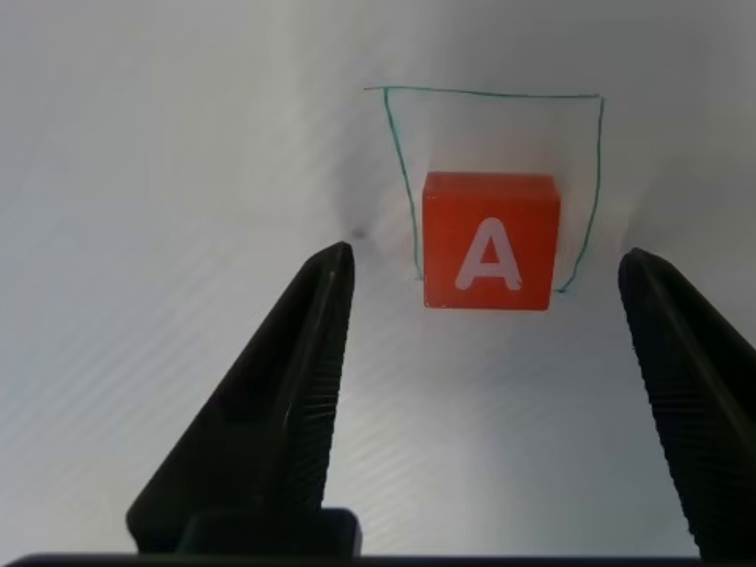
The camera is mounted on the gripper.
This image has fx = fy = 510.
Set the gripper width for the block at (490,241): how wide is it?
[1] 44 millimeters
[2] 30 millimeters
2

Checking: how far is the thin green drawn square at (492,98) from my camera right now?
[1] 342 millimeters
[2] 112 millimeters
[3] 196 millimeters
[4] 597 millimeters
2

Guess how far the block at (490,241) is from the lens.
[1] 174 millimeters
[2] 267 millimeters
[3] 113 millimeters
3

